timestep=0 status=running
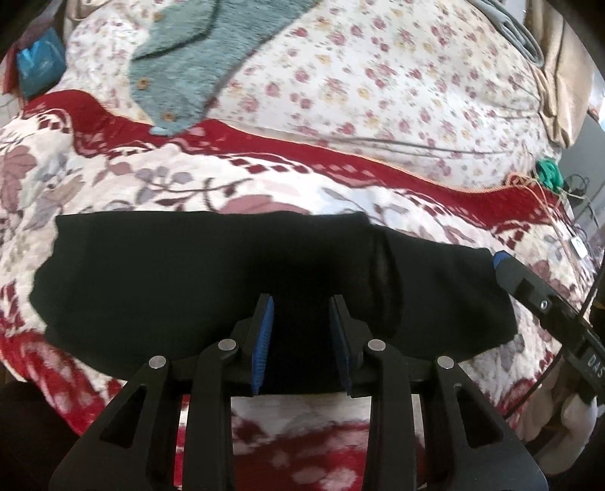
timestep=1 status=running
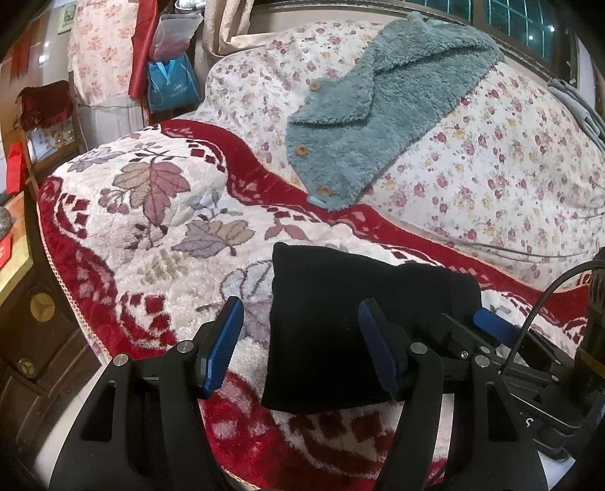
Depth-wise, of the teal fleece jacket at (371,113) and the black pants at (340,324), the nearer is the black pants.
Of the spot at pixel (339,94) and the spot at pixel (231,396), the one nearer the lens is the spot at pixel (231,396).
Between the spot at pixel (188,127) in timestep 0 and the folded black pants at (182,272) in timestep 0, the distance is 329 mm.
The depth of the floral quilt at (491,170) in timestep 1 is 385 mm.
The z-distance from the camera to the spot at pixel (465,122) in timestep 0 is 377 mm.
